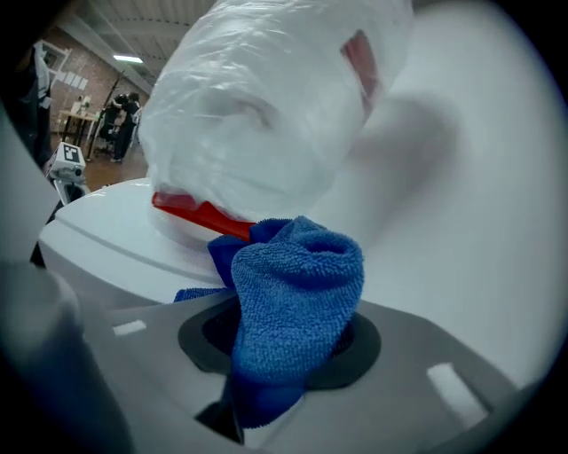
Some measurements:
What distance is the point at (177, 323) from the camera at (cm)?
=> Roughly 4.3 cm from the viewpoint.
